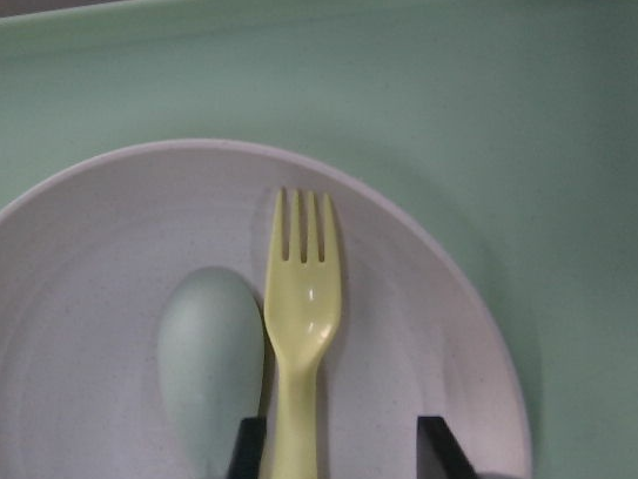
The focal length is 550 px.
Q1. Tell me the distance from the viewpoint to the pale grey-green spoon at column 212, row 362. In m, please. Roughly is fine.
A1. roughly 0.17 m

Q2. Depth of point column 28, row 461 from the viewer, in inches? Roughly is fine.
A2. roughly 7 in

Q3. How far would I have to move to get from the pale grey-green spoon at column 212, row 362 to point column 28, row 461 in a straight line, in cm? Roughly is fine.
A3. roughly 8 cm

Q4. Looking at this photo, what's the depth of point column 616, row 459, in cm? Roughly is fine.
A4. roughly 18 cm

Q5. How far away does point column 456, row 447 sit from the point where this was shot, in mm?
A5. roughly 136 mm

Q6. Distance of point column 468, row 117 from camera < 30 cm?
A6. yes

